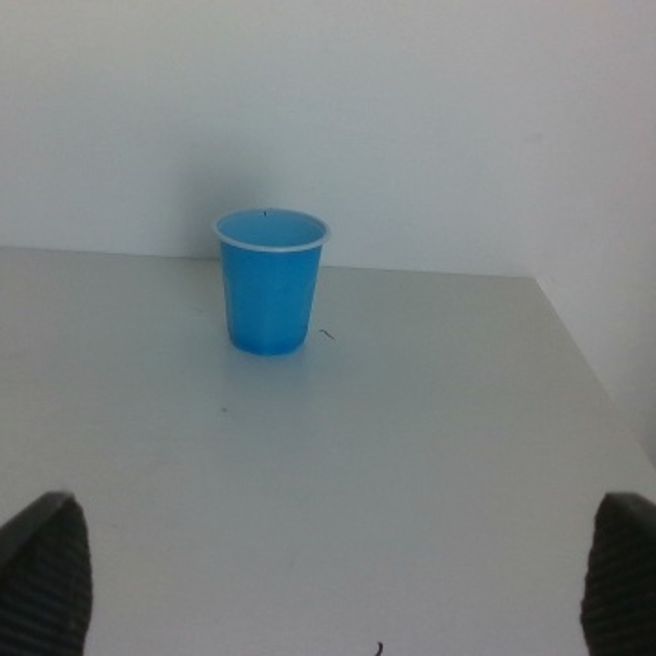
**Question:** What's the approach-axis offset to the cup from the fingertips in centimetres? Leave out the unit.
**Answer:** 37.2

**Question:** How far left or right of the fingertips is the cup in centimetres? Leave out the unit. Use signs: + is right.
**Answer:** -1.9

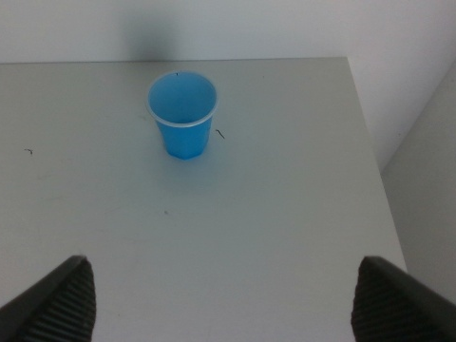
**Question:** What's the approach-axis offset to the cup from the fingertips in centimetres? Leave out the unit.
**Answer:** 36.3

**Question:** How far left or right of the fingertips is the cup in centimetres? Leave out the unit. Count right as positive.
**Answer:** -3.1

